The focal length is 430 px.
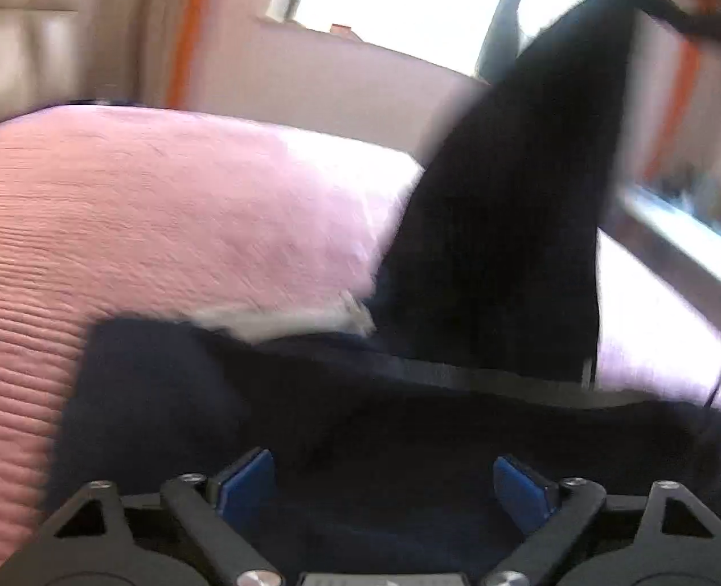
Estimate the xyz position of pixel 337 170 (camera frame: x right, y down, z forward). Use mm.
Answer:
(-46, -236, 797)

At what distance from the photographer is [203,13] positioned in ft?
4.76

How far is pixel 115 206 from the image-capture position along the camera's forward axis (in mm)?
431

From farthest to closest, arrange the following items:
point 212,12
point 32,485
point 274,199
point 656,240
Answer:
point 656,240 > point 212,12 > point 274,199 > point 32,485

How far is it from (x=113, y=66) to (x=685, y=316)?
7.176ft

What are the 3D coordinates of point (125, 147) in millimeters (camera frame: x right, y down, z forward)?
(-428, -279, 666)

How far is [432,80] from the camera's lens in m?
1.67

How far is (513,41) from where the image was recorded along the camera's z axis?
1.63 metres

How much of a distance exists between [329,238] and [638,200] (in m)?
1.80

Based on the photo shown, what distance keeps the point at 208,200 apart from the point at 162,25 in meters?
1.48

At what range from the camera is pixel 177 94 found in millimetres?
1580

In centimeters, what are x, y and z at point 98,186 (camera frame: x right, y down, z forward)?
(-34.3, -15.0, 47.3)

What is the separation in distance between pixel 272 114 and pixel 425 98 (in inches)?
25.67

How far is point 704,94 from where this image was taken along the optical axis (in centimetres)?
147.1

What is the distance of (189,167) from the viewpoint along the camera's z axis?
24.31 inches

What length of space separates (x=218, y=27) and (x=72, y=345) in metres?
1.79

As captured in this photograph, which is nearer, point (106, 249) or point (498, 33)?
point (106, 249)

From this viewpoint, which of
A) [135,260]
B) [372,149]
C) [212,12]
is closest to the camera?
[135,260]

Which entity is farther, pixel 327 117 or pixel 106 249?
pixel 327 117

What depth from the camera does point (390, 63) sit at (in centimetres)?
163.2

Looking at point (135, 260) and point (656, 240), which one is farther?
point (656, 240)

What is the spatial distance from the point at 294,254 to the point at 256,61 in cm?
156.7

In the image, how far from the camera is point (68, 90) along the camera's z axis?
104.7 centimetres
